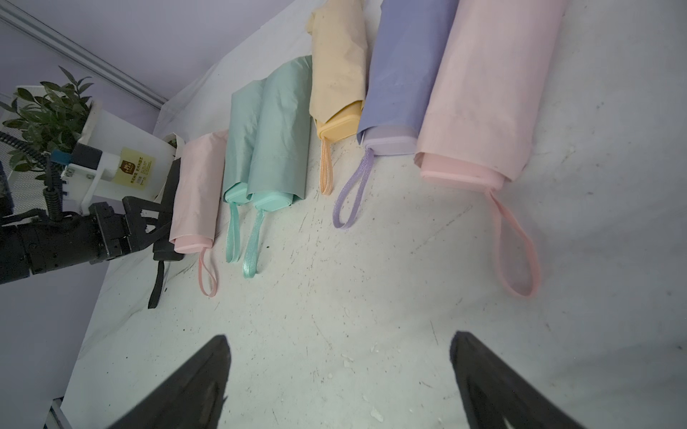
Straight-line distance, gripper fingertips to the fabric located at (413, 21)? It measures 23.5 centimetres.
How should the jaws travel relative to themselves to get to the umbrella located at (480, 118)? I'd say 8.9 centimetres to the right, 6.9 centimetres up and 10.1 centimetres forward.
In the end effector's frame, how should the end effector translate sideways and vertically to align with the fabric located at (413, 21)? To center the fabric located at (413, 21) on the tool axis, the gripper moves 6.0 centimetres to the right and 13.1 centimetres up.
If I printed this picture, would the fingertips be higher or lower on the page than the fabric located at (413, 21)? The fingertips are lower in the picture.
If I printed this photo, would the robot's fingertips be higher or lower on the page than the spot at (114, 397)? The robot's fingertips are higher in the photo.
